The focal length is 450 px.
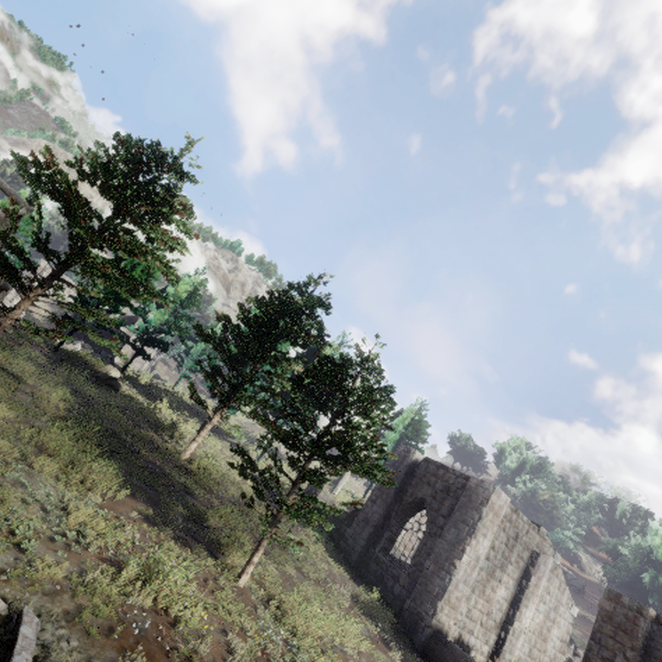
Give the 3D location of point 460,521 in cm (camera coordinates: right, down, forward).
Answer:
(542, 799, 1952)

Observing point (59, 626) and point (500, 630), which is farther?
point (500, 630)

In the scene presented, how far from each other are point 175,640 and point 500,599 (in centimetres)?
1699

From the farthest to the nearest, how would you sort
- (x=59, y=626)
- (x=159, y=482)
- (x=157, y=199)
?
(x=159, y=482), (x=157, y=199), (x=59, y=626)

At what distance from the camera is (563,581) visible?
932 inches

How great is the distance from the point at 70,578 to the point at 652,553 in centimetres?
5847

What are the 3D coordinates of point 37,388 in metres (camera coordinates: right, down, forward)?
(-11.91, 2.30, 17.91)

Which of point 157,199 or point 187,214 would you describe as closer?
point 157,199

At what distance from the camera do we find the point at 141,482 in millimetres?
15101

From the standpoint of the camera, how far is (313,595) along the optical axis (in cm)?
1514

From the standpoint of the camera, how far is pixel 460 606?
61.2 ft

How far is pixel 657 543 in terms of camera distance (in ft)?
146

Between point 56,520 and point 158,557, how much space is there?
260 cm

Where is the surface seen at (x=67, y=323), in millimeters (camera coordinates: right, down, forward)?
(-9189, -301, 15331)

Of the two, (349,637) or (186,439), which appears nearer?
(349,637)

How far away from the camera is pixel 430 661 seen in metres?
17.3

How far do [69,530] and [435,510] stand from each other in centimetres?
1558

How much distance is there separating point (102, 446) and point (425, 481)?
14562 mm

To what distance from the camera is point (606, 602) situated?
1501cm

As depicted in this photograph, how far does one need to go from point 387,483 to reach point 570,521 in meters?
72.5

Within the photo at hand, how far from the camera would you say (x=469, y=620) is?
1958cm

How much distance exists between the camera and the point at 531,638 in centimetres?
2229

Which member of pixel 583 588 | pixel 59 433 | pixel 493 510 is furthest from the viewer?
pixel 583 588
